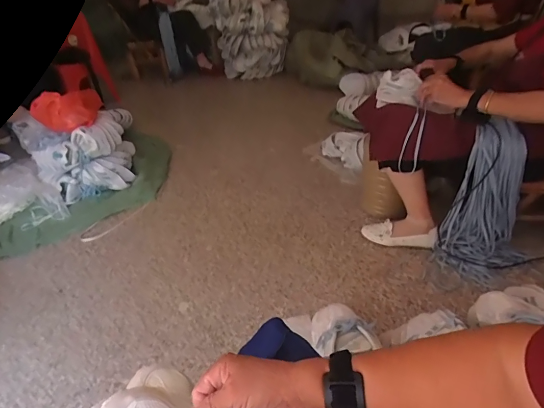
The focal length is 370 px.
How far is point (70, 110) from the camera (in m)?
1.375
